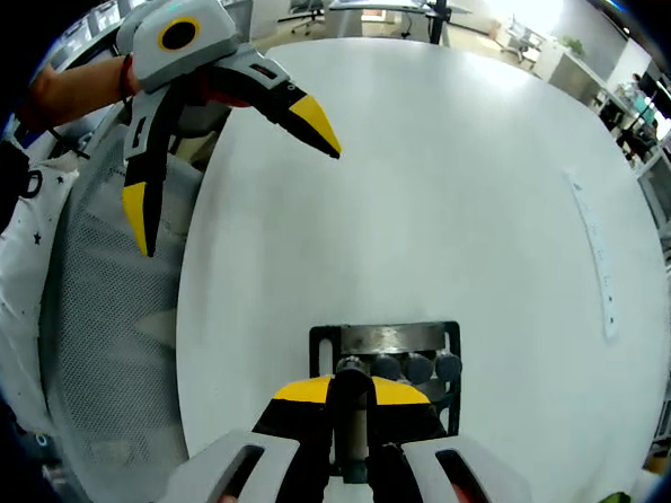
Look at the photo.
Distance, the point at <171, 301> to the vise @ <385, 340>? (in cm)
24.7 cm
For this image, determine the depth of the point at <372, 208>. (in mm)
Roughly 245 mm.
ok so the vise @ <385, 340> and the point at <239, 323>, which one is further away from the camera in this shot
The point at <239, 323>, I'd say.
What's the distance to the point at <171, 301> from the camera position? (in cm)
Somewhere near 23.7 cm.
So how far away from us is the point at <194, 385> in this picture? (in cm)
It's roughly 19.3 cm from the lens.
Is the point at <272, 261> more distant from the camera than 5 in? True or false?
True
